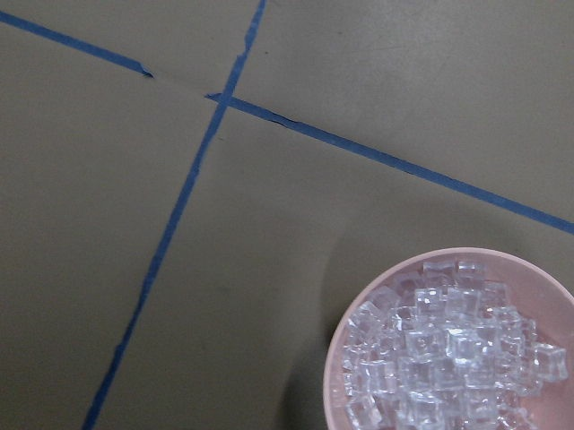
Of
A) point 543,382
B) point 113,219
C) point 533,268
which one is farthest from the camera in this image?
point 113,219

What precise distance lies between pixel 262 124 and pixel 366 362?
0.236 meters

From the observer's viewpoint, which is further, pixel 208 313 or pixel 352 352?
pixel 208 313

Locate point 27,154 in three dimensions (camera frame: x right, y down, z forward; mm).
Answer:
(-254, -58, 403)

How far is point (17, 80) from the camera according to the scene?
407mm

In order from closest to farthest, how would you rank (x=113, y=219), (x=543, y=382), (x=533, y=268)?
(x=533, y=268)
(x=543, y=382)
(x=113, y=219)

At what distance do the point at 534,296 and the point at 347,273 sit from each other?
154 millimetres

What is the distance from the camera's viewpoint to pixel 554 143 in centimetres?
40.1

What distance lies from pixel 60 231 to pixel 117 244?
5.7 cm

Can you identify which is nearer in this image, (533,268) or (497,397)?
(533,268)

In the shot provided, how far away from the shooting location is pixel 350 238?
397 millimetres

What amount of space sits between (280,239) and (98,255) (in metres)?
0.175

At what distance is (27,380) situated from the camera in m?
0.393

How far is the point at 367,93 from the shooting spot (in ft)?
1.328

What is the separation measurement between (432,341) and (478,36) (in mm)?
296

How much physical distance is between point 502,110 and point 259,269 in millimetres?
282

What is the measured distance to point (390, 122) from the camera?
403 millimetres

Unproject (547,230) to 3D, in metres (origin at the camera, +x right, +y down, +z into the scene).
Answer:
(0.249, 0.017, 0.397)

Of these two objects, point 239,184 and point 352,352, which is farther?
point 239,184

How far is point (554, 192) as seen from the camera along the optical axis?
399 millimetres

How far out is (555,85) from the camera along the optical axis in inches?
15.91

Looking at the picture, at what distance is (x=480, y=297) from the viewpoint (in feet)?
1.109

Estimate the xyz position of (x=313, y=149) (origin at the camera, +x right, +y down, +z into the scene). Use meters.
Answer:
(0.025, -0.063, 0.402)
